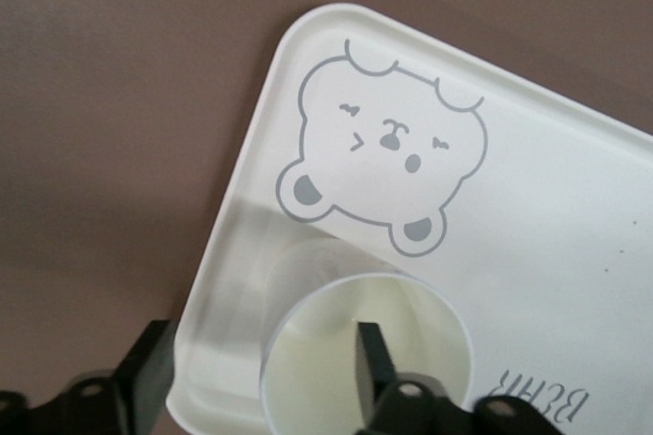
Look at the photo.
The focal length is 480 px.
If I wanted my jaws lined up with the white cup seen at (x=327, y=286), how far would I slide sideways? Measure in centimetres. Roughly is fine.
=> Right: 2 cm
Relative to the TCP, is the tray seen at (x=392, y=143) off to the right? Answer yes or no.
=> Yes
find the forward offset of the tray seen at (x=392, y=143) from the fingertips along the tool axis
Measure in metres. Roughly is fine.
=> 0.08 m
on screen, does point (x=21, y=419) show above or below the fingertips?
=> Below
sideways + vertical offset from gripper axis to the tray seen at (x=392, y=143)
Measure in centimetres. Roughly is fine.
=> Right: 6 cm, then up: 7 cm
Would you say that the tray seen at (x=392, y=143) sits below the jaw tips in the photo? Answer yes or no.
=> No
